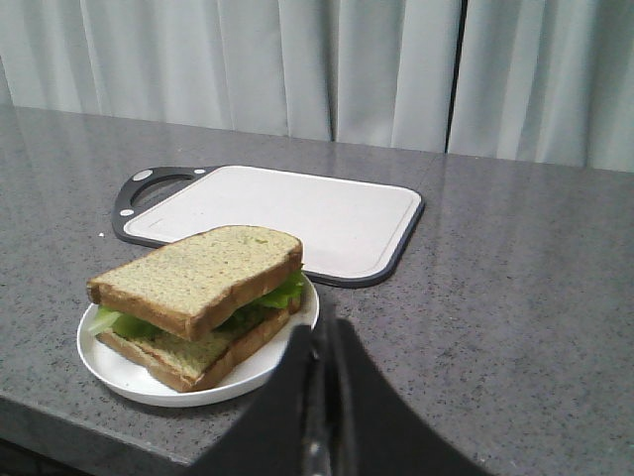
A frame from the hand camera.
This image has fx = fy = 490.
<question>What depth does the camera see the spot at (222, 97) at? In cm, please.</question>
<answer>about 90.6 cm</answer>
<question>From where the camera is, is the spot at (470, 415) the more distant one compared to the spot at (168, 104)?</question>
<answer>no</answer>
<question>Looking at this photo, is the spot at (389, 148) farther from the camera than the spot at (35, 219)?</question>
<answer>yes</answer>
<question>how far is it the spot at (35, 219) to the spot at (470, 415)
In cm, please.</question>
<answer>about 52.6 cm</answer>
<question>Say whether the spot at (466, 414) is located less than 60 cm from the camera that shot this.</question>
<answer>yes</answer>
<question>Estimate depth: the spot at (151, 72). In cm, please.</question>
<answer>about 94.5 cm</answer>
